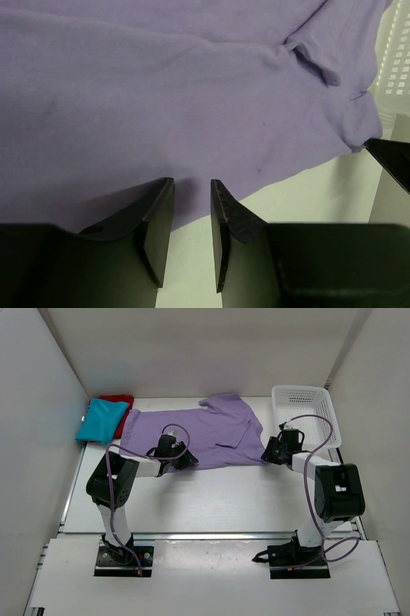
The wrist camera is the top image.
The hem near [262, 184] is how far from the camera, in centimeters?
About 22.1 centimeters from the camera.
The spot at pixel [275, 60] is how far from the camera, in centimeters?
About 18.7 centimeters from the camera.
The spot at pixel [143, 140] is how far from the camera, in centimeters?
About 13.4 centimeters from the camera.
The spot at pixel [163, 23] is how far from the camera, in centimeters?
About 12.7 centimeters from the camera.
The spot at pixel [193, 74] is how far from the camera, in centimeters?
About 14.5 centimeters from the camera.
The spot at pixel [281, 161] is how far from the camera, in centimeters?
About 23.2 centimeters from the camera.
